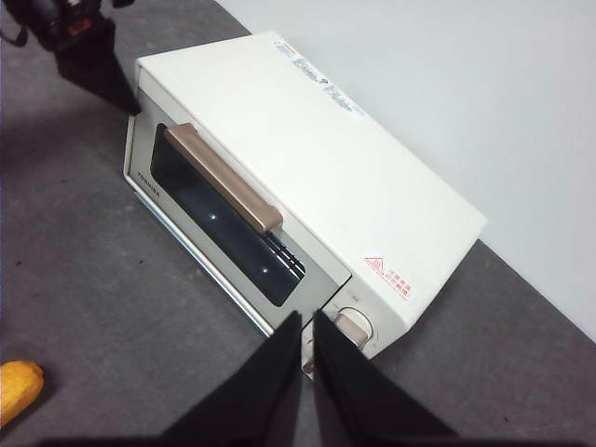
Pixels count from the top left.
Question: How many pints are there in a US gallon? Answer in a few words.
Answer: Eight pints

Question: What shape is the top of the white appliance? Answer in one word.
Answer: Rectangular

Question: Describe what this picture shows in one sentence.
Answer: A white toaster oven with a brown handle sits on a dark gray surface, with a yellow-orange object in the lower left corner and dark gripper fingers at the edges of the view.

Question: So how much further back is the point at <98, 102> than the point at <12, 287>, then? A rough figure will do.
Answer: It's 198 mm farther away.

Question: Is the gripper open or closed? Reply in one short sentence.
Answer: The gripper is open.

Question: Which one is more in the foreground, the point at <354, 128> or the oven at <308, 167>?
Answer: It's the oven at <308, 167>.

